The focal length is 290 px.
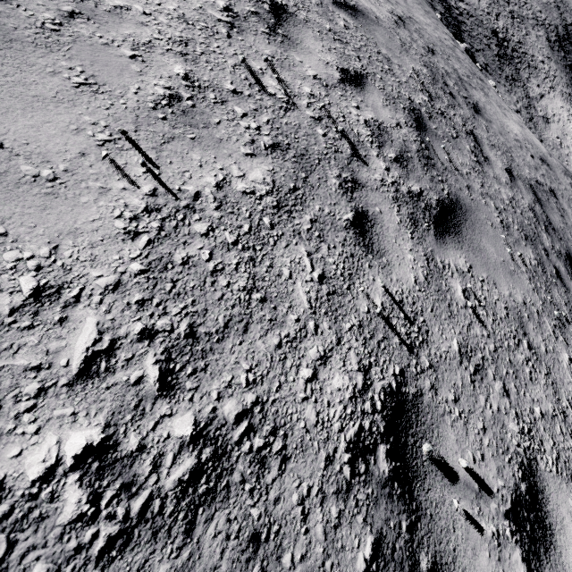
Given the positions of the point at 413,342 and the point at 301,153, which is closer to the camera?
the point at 413,342

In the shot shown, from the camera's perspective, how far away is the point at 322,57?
3121mm

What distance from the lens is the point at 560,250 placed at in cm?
506

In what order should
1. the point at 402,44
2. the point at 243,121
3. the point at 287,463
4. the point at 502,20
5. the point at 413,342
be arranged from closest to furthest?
the point at 287,463
the point at 413,342
the point at 243,121
the point at 402,44
the point at 502,20

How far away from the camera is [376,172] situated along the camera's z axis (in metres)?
2.58

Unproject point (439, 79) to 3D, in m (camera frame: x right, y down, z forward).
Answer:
(3.15, -4.23, 5.88)

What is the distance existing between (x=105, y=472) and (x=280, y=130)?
7.10 ft

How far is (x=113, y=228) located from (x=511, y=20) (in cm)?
7182

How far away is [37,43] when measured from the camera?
141cm

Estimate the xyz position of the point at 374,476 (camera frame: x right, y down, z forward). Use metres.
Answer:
(0.40, 0.86, 1.29)

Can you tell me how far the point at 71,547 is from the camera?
77 centimetres

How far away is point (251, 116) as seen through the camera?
200 cm

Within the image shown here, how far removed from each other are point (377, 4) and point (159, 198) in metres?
7.87

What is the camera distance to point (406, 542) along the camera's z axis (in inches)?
48.6

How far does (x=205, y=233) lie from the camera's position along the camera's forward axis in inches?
54.9

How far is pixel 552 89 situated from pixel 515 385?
214 feet

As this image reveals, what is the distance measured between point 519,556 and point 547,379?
1.52 meters

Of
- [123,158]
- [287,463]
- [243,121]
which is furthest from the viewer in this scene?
[243,121]

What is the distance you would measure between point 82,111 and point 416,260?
2.27m

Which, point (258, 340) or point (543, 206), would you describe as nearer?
point (258, 340)

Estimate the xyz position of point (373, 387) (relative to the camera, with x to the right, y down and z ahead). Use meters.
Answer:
(0.46, 0.53, 1.50)

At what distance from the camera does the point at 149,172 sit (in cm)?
139
